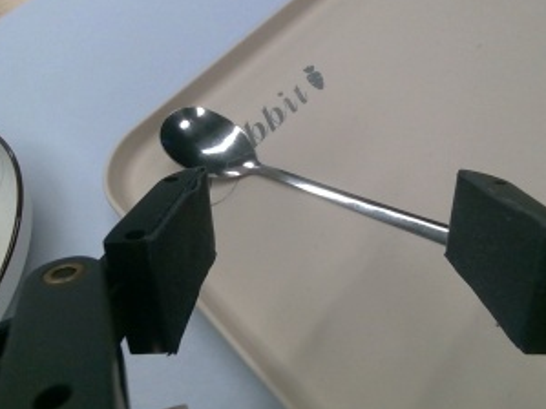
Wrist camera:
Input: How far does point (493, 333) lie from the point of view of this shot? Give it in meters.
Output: The camera is 0.139 meters from point (493, 333).
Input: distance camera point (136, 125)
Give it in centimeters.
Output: 22.1 centimeters or so.
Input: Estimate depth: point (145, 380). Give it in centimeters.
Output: Roughly 16.6 centimeters.
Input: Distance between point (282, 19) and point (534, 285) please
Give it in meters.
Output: Just about 0.218 meters.
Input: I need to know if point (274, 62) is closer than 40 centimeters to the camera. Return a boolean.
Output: True
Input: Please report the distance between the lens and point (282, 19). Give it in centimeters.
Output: Approximately 24.3 centimeters.
